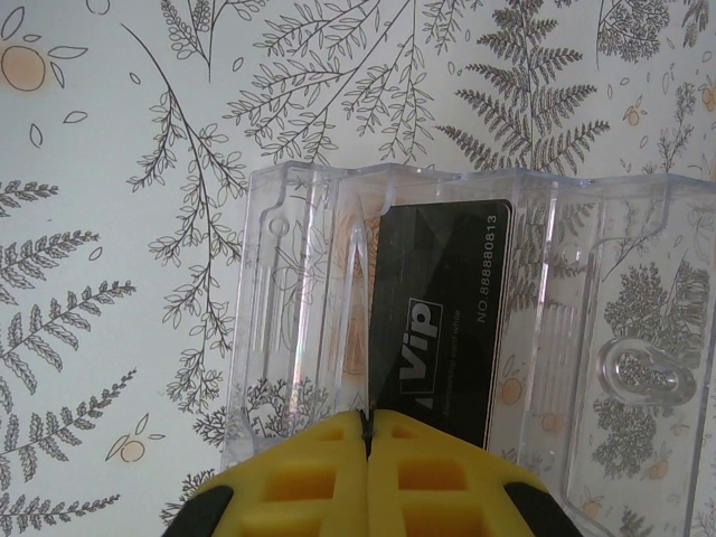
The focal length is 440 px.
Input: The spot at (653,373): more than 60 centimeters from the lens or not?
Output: Nope
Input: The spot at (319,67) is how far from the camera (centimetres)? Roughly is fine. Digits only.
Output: 16
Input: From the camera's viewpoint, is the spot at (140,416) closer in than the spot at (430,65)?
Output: Yep
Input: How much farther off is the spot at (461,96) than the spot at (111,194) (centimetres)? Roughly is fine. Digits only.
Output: 5
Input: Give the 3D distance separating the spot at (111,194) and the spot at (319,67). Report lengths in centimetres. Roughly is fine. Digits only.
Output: 9
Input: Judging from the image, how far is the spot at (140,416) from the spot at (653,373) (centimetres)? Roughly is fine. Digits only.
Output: 26
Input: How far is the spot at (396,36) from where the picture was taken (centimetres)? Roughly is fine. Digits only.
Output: 17
